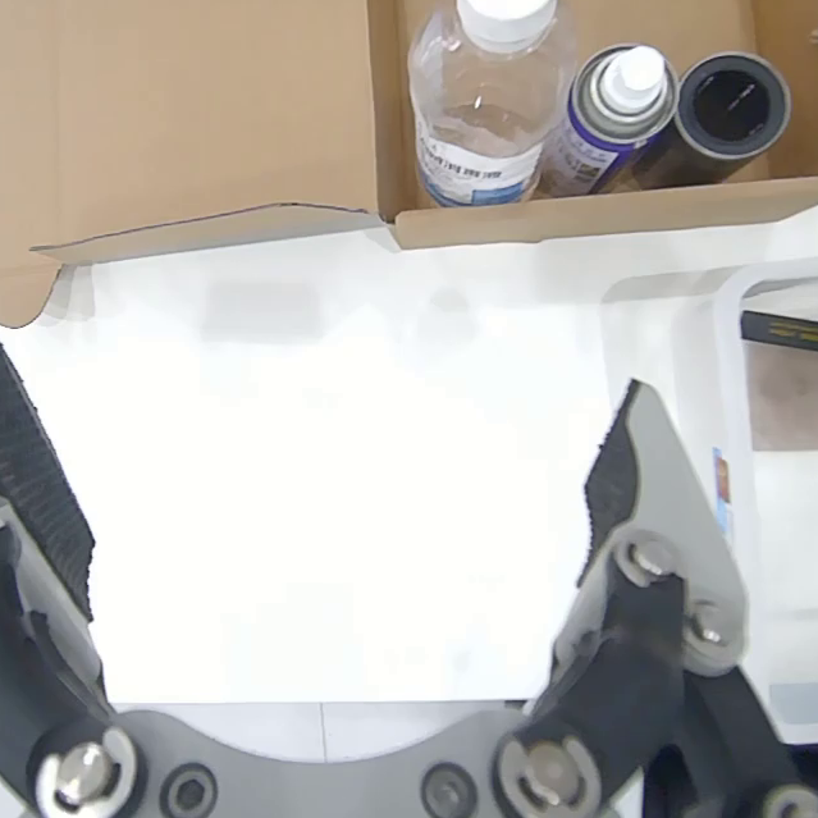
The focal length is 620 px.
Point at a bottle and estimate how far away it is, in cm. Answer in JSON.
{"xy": [494, 59], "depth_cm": 20.7}
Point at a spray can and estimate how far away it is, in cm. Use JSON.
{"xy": [620, 101], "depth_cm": 24.7}
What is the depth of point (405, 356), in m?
0.368
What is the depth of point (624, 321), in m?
0.346
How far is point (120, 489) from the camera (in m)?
0.401
